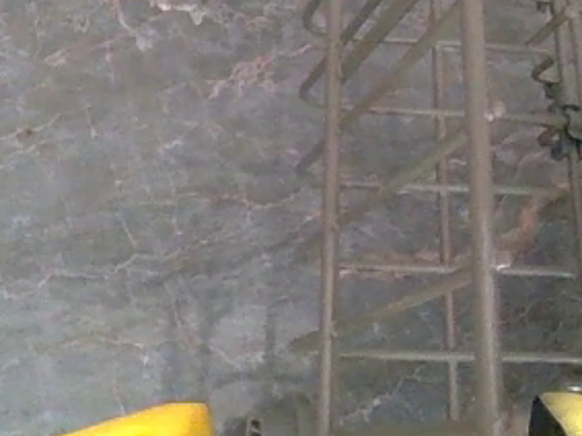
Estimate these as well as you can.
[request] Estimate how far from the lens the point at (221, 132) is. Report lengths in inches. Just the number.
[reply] 12.2
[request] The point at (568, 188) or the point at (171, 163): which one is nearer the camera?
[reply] point at (171, 163)
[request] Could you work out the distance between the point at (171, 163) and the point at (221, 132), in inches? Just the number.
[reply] 0.9
